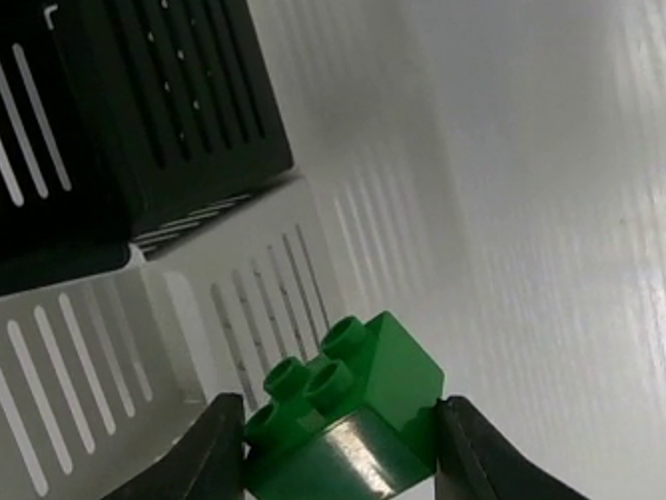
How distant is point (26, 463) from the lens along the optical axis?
22.2cm

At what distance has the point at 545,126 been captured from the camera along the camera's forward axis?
24.3 cm

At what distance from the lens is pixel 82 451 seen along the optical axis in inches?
9.68

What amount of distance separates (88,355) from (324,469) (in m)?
0.15

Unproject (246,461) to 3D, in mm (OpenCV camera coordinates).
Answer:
(-15, 36, 131)

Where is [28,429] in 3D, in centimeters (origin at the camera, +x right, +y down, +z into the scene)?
(-8.8, 5.2, 22.6)

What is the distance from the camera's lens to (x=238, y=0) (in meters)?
0.25

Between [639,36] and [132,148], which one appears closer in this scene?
[132,148]

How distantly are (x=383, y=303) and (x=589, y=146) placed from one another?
8.6 cm

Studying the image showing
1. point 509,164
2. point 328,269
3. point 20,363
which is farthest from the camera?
point 328,269

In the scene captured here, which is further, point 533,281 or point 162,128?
point 533,281

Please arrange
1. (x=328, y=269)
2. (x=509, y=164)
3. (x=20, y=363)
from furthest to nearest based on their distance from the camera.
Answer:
1. (x=328, y=269)
2. (x=509, y=164)
3. (x=20, y=363)

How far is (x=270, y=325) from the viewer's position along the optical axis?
217mm

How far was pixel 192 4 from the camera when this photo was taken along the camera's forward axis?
21.9 centimetres

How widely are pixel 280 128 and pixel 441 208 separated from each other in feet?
0.20

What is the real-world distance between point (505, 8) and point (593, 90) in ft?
0.12

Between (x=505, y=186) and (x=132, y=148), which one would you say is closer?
(x=132, y=148)

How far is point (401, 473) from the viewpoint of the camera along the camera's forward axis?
13.2cm

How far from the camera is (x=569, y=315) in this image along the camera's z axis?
0.840 ft

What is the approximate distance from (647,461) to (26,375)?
203mm

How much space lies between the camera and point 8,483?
21.5 centimetres

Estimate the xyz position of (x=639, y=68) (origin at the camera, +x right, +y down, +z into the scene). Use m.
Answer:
(0.090, -0.053, 0.232)

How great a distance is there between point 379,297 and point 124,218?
0.400 feet
